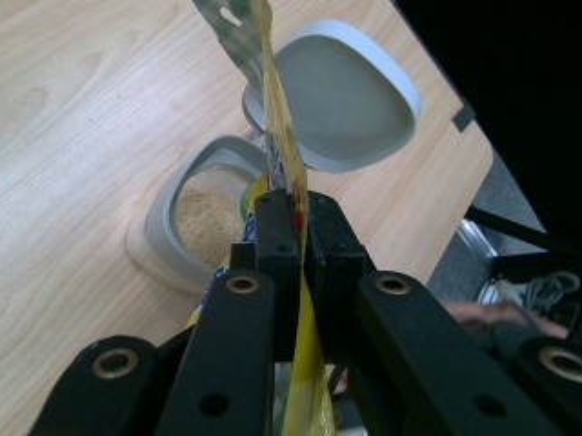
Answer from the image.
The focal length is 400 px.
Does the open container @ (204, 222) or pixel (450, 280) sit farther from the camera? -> Pixel (450, 280)
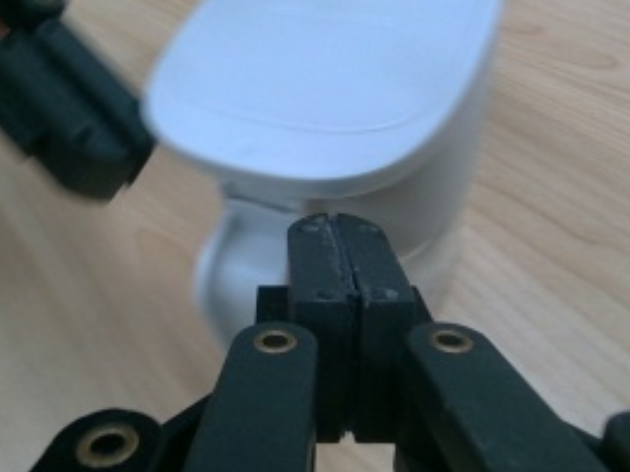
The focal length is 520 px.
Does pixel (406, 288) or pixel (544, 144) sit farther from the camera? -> Pixel (544, 144)
